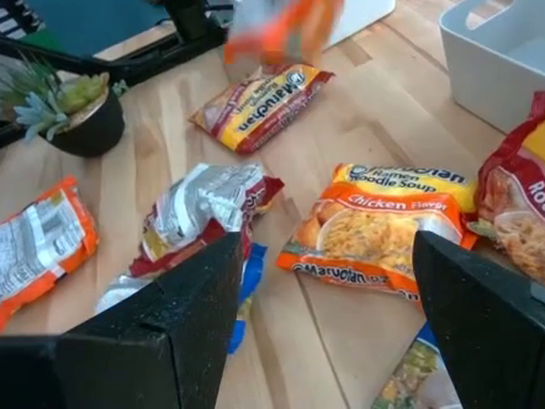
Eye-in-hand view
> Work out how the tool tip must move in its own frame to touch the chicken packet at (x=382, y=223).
4.4 centimeters to the right; 5.9 centimeters down; 14.4 centimeters forward.
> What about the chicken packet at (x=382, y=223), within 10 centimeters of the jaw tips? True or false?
False.
